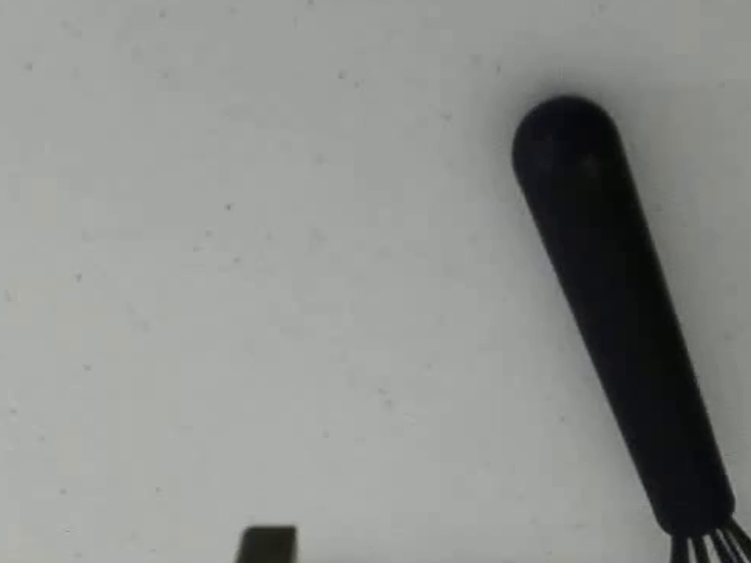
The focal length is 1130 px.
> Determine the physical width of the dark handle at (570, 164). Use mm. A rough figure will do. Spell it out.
Twenty-three millimetres
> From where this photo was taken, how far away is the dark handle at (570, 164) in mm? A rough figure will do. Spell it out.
Two hundred forty-nine millimetres
